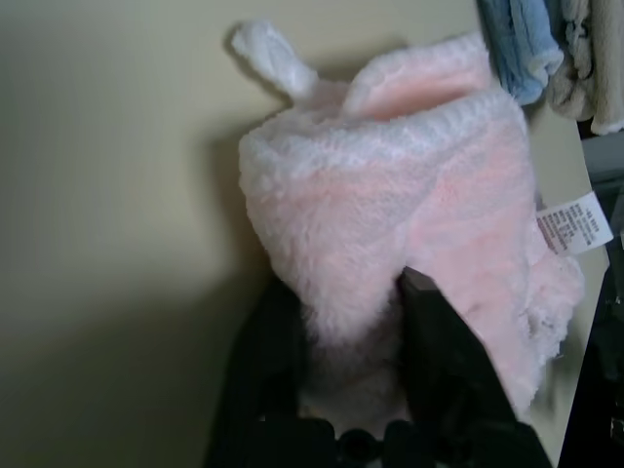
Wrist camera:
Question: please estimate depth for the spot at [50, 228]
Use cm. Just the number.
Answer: 8.0

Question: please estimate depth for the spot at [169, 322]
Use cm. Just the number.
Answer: 9.7

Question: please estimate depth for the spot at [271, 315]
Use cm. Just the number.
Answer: 9.0

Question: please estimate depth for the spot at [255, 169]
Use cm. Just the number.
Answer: 9.0

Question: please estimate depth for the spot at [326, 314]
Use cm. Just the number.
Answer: 9.3

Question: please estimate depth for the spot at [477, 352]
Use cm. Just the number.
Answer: 8.1

